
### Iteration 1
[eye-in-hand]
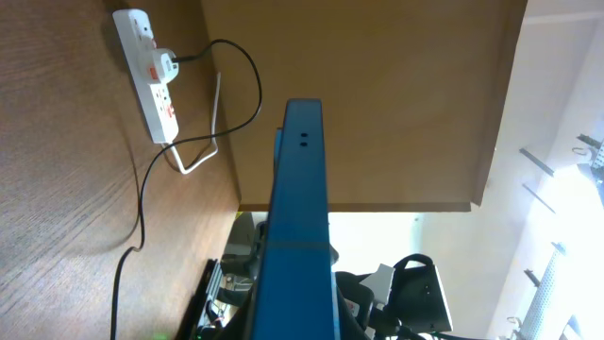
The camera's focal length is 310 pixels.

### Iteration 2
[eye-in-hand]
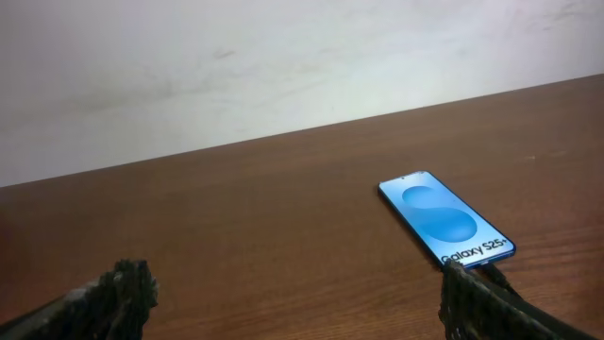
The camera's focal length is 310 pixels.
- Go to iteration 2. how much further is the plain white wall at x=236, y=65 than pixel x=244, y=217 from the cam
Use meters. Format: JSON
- {"result_m": 0.15}
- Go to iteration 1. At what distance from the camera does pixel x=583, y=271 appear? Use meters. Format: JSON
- {"result_m": 1.98}
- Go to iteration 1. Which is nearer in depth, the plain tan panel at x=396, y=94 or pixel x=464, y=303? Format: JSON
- {"result": "plain tan panel at x=396, y=94"}
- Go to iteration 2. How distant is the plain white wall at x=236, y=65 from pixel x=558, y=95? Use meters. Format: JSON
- {"result_m": 0.62}
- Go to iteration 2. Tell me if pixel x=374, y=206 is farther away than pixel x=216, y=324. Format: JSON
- {"result": true}
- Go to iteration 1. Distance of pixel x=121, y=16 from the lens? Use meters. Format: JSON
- {"result_m": 0.43}
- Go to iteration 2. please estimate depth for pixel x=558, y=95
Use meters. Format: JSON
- {"result_m": 0.59}
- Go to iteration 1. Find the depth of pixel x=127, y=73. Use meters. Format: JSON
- {"result_m": 0.46}
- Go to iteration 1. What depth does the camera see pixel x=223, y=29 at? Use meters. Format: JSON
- {"result_m": 0.81}
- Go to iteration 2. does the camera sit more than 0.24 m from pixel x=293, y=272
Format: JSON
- {"result": true}
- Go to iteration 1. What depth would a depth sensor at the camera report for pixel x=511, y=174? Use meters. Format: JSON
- {"result_m": 2.30}
